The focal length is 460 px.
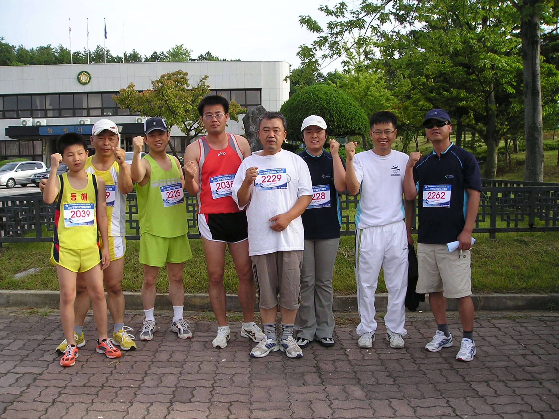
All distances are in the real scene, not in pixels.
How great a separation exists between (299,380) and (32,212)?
17.6 feet

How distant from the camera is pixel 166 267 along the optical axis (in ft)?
21.2

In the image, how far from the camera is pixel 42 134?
3553 cm

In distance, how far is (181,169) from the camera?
4.97 meters

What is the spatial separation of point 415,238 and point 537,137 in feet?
15.9

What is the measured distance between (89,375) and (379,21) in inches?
346

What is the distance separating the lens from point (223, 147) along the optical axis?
4.52 m

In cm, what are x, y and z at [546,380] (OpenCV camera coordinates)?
(212, 137, 365)

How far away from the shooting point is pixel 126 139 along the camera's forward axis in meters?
37.9

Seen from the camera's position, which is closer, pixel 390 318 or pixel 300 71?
pixel 390 318

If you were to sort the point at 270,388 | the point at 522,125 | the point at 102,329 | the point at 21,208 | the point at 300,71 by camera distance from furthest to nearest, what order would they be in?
the point at 522,125 > the point at 300,71 > the point at 21,208 > the point at 102,329 > the point at 270,388

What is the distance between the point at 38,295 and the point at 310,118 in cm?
411

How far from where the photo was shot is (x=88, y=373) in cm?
386

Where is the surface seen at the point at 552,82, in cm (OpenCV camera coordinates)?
(1014, -472, 1700)

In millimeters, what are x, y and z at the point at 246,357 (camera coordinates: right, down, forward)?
(-307, 1368, 4242)

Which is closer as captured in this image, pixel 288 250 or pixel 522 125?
pixel 288 250

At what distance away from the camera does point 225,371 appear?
393cm

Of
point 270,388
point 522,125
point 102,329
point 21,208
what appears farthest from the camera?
point 522,125

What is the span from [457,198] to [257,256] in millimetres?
1900

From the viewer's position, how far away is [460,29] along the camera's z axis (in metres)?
10.5

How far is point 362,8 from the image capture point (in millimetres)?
9539

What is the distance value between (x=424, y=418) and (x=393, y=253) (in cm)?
162

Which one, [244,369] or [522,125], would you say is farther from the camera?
[522,125]
